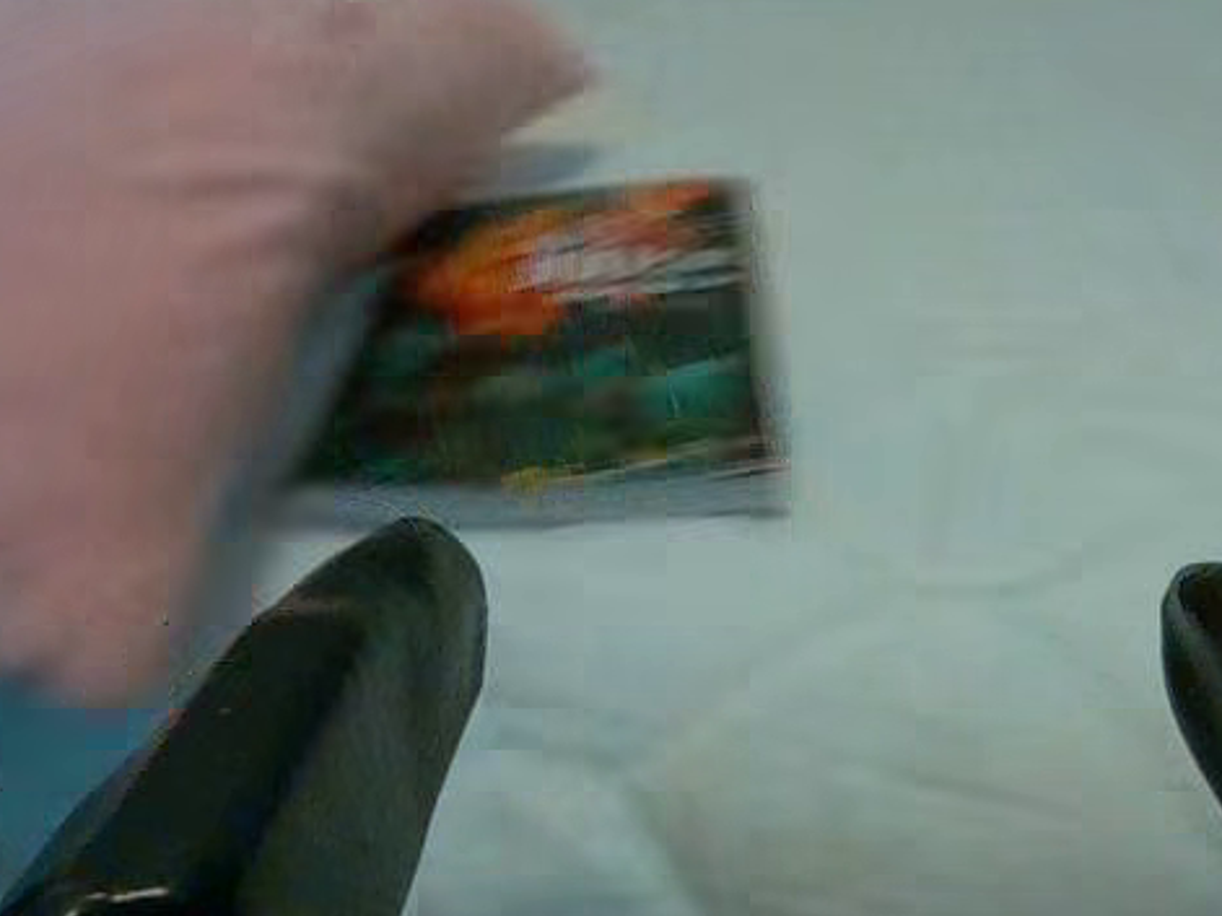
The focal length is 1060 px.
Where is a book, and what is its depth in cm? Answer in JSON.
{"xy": [572, 346], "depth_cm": 39.7}
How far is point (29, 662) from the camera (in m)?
0.257
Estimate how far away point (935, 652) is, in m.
0.312
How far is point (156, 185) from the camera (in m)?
0.302
